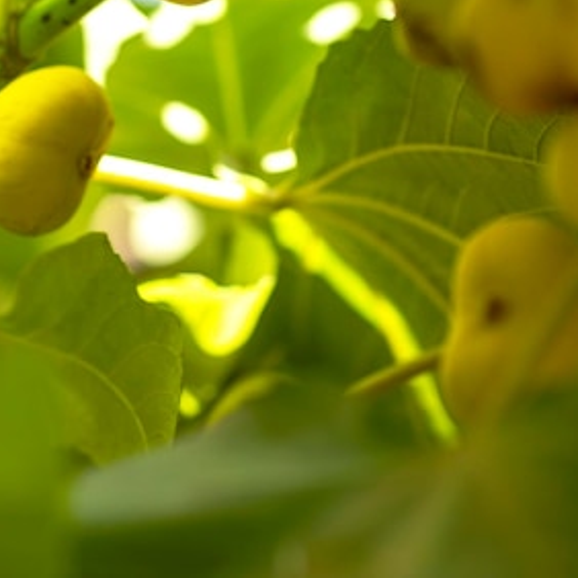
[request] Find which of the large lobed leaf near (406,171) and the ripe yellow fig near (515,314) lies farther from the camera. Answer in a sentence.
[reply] Between the large lobed leaf near (406,171) and the ripe yellow fig near (515,314), the more distant from the lens is the large lobed leaf.
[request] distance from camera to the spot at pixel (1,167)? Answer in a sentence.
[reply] From where the picture was taken, the spot at pixel (1,167) is about 0.599m away.
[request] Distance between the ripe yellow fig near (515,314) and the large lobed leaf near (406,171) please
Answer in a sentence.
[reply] Measured in 3D, the distance from the ripe yellow fig near (515,314) to the large lobed leaf near (406,171) is 0.185m.
